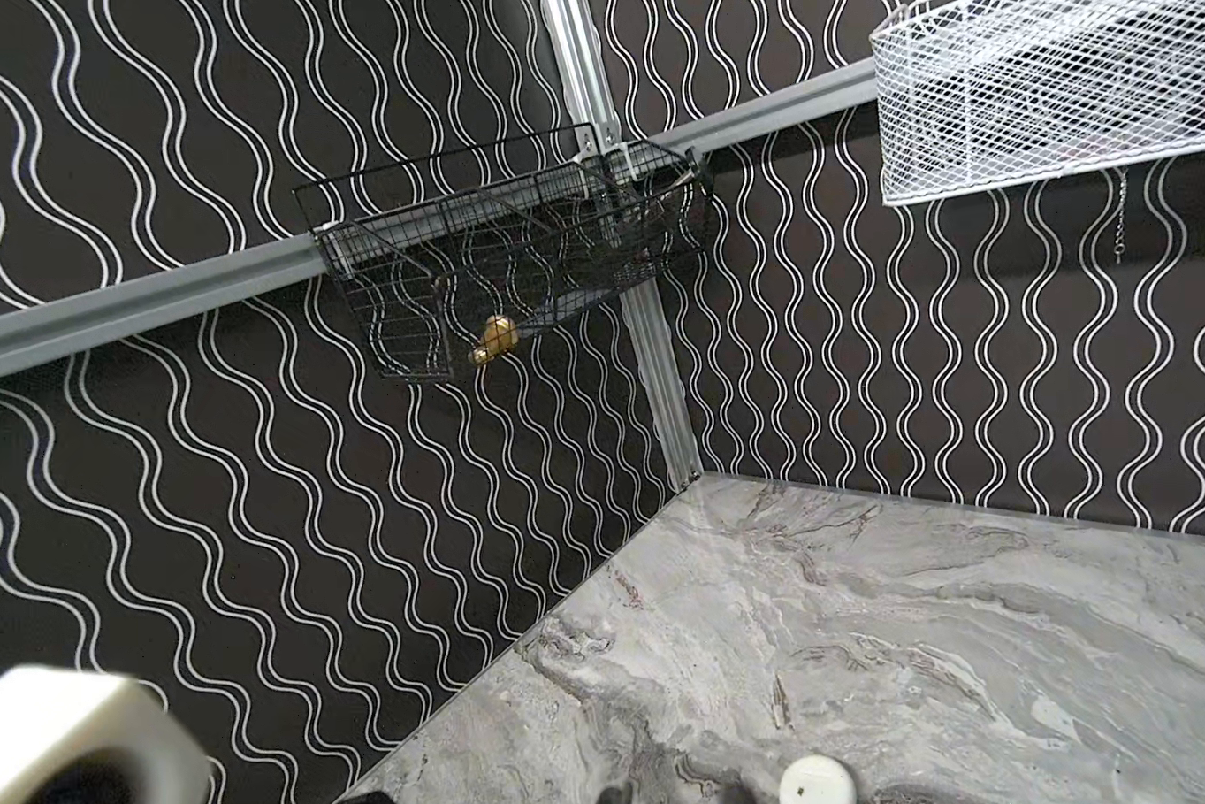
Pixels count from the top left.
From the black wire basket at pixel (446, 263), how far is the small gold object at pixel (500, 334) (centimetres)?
16 cm or so.
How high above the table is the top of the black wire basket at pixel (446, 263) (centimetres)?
Its top is 42 cm up.
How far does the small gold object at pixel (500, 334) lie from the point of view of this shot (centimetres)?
49 cm or so.
